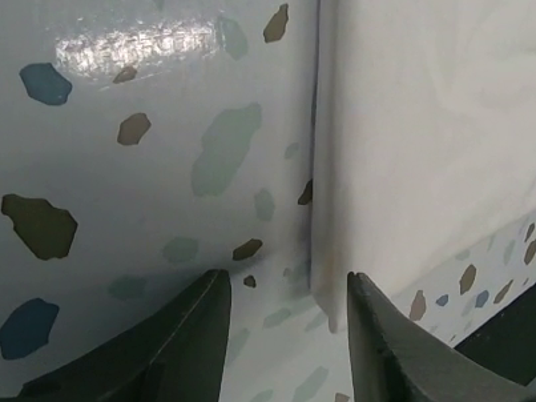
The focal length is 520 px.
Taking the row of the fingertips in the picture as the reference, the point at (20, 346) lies below it.
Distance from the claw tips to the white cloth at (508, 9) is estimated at 0.117 metres.
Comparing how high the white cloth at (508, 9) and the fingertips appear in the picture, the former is higher.
